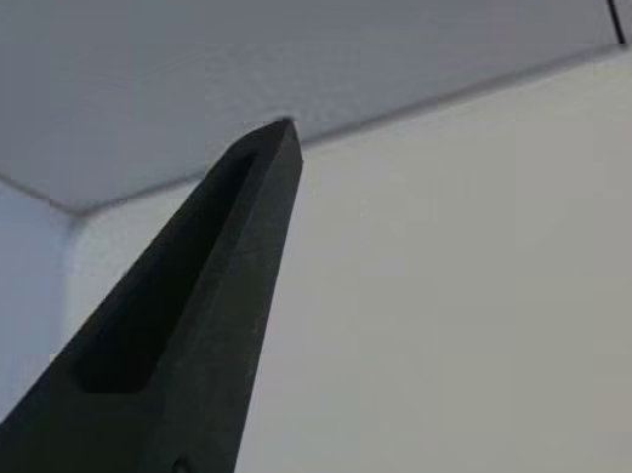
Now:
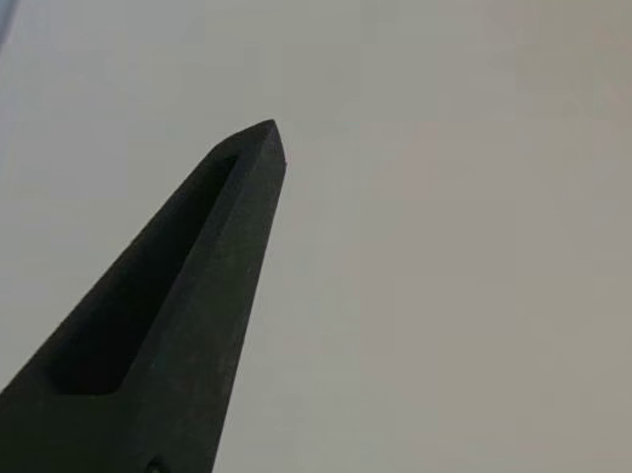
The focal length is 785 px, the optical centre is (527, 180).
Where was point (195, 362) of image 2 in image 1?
on the gripper
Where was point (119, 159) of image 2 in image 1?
out of view
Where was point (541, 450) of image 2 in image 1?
out of view
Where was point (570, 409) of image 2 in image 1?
out of view
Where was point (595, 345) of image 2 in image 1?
out of view
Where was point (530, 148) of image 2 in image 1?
out of view
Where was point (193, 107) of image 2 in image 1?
out of view
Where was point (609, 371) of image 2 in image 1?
out of view
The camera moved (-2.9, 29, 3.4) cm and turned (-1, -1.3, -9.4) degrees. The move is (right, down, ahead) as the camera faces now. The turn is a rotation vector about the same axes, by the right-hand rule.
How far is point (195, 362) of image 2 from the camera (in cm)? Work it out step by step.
Match in image 1: it moves with the camera, so can't triangulate
Depth ≈ 8.4 cm
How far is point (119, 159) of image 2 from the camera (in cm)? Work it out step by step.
Match in image 1: out of view, so can't triangulate
Depth ≈ 35.4 cm
